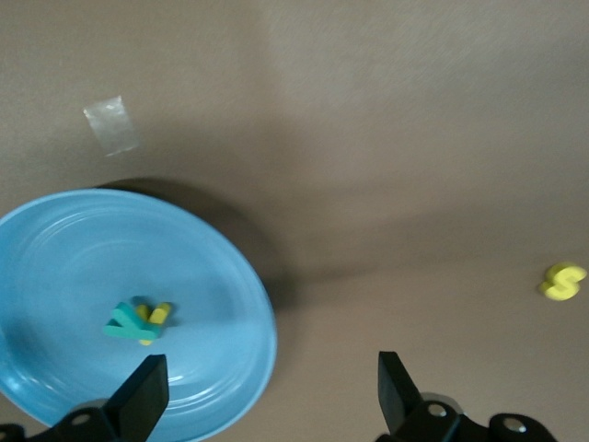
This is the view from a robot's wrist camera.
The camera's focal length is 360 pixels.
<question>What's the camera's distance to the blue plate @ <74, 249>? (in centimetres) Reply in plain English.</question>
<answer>The distance between the lens and the blue plate @ <74, 249> is 22.9 cm.</answer>
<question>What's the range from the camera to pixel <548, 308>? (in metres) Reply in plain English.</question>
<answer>The estimated depth of pixel <548, 308> from the camera is 0.252 m.</answer>
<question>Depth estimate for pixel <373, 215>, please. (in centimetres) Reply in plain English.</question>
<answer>Seen from the camera, pixel <373, 215> lies at a depth of 22.8 cm.</answer>
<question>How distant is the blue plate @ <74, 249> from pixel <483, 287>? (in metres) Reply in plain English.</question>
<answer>From pixel <483, 287> to the blue plate @ <74, 249> it is 0.276 m.</answer>
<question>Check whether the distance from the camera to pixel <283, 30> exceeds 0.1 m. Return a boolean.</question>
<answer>true</answer>
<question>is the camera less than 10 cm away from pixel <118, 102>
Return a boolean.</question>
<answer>false</answer>
